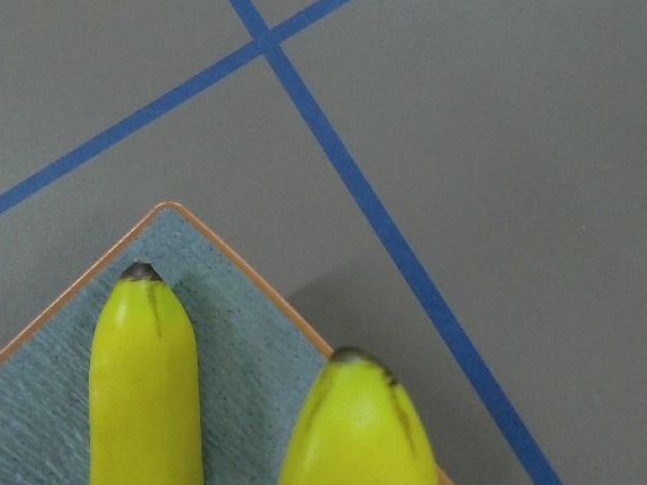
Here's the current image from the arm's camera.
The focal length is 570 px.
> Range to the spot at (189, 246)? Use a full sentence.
Judging by eye, the spot at (189, 246) is 223 millimeters from the camera.
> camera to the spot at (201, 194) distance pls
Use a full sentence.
Judging by eye, the spot at (201, 194) is 298 millimeters from the camera.
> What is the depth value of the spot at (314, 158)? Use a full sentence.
From the viewpoint of this photo, the spot at (314, 158) is 294 millimeters away.
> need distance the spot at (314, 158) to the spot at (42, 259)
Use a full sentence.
The Euclidean distance from the spot at (314, 158) to the spot at (42, 259) measures 155 millimeters.
